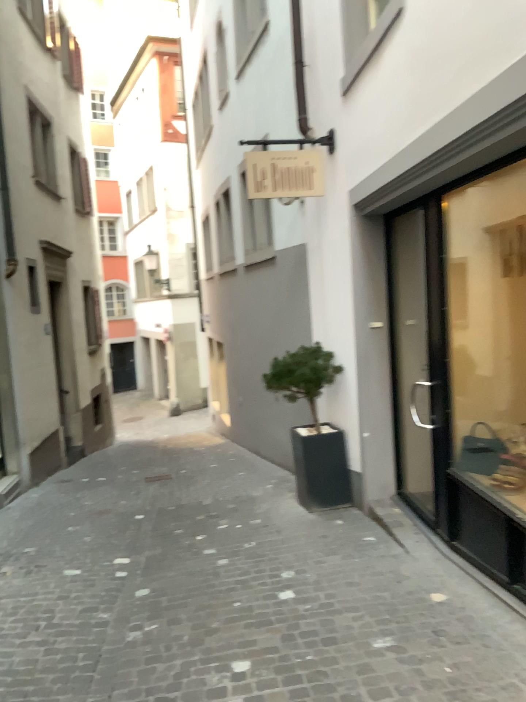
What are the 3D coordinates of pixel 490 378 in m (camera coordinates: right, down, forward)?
(1.45, 0.22, 3.72)

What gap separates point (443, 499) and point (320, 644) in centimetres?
169

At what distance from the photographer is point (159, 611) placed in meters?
3.26

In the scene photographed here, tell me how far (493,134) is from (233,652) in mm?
2743

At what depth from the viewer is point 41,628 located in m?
3.11

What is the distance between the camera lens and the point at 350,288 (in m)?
4.79

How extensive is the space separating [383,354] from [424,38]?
2343 mm

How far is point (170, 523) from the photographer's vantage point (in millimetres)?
4980

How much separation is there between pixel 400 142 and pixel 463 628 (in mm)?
2833

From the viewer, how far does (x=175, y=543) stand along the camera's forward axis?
4.46m

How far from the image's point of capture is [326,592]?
329 centimetres

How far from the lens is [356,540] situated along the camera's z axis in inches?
163

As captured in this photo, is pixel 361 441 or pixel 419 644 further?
pixel 361 441

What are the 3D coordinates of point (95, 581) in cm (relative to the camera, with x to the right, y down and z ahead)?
(-106, 152, 375)

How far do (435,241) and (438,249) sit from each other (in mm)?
74

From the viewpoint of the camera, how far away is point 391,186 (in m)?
4.17

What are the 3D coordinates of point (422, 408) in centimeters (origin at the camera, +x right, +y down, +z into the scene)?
(128, 52, 469)

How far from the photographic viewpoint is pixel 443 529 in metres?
4.03

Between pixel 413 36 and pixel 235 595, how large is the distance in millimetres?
3486
